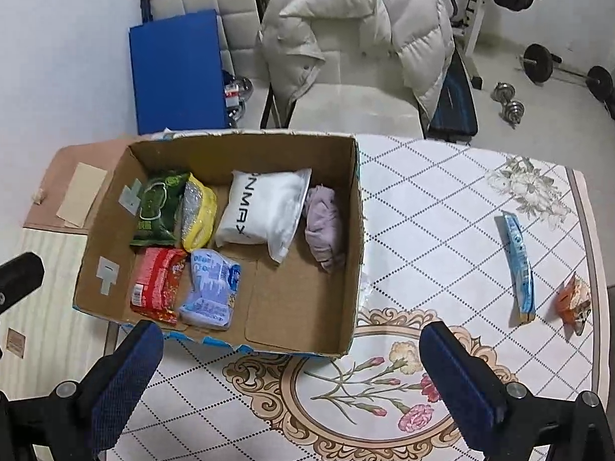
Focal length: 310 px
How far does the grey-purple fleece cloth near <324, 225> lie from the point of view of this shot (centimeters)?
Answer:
37.0 centimeters
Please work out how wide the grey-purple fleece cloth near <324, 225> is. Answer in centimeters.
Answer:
4.6 centimeters
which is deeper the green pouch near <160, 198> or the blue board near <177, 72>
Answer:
The blue board
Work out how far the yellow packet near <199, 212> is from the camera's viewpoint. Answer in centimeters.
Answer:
39.8 centimeters
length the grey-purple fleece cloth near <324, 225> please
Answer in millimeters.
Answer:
105 millimeters
